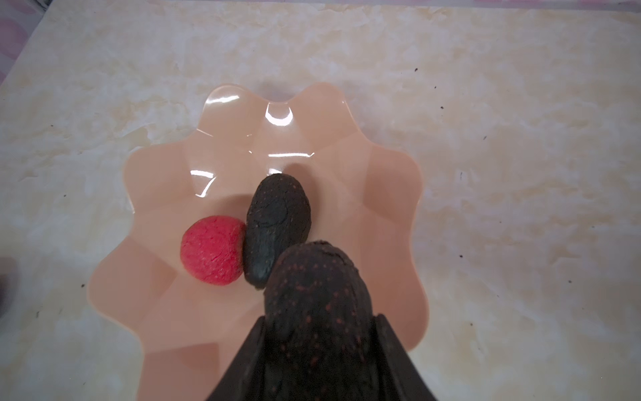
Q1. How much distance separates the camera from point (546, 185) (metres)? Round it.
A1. around 0.21m

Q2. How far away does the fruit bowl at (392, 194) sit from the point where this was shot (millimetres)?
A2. around 175mm

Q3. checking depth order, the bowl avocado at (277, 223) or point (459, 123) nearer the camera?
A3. the bowl avocado at (277, 223)

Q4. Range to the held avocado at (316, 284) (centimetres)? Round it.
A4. around 8cm

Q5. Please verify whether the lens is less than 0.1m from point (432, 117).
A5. nope

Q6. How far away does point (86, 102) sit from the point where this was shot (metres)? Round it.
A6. around 0.30m

